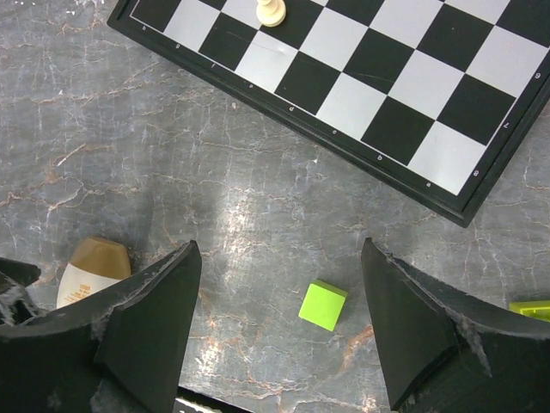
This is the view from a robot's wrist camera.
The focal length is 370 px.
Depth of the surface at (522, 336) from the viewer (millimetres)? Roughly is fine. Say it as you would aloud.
Fifty millimetres

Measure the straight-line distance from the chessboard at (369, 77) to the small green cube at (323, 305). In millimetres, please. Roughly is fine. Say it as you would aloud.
One hundred fifty-five millimetres

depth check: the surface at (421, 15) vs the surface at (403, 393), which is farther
The surface at (421, 15)

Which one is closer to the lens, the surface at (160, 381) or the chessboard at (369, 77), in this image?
The surface at (160, 381)

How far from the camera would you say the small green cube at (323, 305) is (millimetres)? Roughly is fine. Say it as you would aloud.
Two hundred forty-four millimetres

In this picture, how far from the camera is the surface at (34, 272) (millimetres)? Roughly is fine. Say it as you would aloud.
Three hundred four millimetres

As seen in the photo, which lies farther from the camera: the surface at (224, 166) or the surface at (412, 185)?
The surface at (224, 166)

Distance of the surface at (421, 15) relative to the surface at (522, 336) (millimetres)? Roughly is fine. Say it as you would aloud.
Two hundred fifty-one millimetres

